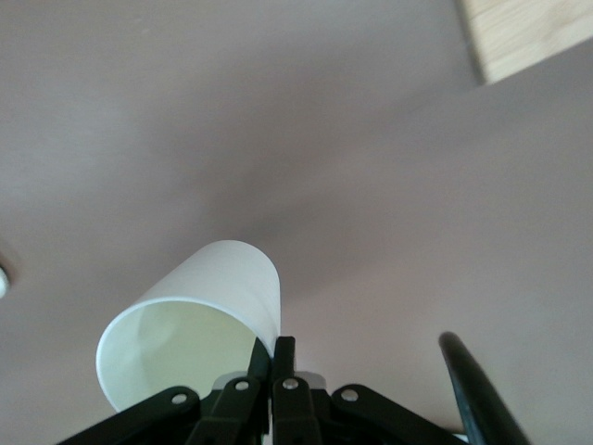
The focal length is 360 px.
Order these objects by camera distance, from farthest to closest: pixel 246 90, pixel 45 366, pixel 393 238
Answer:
pixel 45 366 → pixel 393 238 → pixel 246 90

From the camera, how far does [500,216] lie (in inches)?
14.65

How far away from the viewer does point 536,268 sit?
40.1 centimetres

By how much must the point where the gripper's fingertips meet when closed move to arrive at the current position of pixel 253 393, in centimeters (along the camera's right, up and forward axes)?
(-0.3, 0.6, -5.1)

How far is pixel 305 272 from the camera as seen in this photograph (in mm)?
418

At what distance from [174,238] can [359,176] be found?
0.215 m

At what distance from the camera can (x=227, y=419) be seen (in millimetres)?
94

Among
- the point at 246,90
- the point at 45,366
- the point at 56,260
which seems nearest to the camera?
the point at 246,90

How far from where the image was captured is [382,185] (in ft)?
1.187

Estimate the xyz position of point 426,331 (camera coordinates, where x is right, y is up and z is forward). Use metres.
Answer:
(0.163, -0.137, 0.455)

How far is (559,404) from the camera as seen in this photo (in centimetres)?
51.4

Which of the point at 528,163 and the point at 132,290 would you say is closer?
the point at 528,163

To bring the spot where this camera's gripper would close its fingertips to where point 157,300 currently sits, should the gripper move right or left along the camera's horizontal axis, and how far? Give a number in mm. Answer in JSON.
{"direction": "left", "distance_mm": 43}

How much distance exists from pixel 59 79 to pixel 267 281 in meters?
0.294

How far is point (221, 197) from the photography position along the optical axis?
0.377m

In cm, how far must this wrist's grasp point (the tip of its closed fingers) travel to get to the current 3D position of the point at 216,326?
6.0

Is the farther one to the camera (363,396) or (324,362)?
(324,362)

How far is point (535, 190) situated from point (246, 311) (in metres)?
0.343

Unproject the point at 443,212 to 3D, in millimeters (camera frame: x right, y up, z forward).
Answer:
(151, 12, 373)

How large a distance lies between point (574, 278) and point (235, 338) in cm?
40.3

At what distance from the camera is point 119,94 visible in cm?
32.9

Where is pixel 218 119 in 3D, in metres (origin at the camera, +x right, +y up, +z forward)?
(-0.076, 0.099, 0.337)

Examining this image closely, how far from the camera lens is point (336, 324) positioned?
17.94 inches

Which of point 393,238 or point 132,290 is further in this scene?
point 132,290

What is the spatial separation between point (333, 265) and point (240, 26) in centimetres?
25.7

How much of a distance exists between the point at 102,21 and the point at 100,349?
0.939 ft

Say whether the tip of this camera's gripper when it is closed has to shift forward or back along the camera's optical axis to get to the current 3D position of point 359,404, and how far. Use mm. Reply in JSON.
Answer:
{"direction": "back", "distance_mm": 60}
